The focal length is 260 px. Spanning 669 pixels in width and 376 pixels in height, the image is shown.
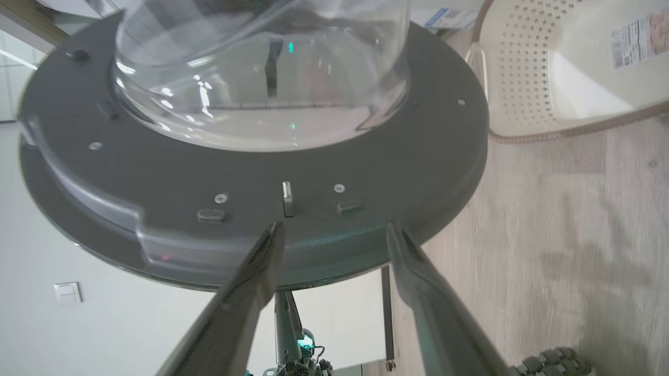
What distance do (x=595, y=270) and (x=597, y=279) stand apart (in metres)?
0.015

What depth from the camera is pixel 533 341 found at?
1.824ft

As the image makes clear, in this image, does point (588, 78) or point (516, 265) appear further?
point (516, 265)

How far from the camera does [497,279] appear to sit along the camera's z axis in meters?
0.655

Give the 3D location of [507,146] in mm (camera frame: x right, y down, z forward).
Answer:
(412, -154, 606)

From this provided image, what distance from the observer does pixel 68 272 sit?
1.055 m

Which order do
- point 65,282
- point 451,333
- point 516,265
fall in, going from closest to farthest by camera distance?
1. point 451,333
2. point 516,265
3. point 65,282

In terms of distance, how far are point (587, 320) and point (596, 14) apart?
0.522 meters

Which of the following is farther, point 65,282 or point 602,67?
point 65,282

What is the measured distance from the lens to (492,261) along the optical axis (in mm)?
674

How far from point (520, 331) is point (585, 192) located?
353mm

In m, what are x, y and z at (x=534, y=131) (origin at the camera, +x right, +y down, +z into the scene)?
(0.351, -0.140, 0.441)

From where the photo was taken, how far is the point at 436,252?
943 millimetres

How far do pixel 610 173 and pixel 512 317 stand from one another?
0.388 metres

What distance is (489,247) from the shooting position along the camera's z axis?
2.226 ft

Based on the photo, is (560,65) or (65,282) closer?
(560,65)

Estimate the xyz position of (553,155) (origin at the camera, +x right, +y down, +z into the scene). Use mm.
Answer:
(432, -109, 495)

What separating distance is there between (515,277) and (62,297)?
5.635 ft

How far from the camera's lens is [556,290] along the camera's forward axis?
0.501 m

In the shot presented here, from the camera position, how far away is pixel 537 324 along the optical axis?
547 mm

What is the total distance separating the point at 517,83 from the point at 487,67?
65 millimetres

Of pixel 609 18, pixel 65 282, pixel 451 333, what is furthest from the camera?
pixel 65 282

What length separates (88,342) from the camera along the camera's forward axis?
1118 mm
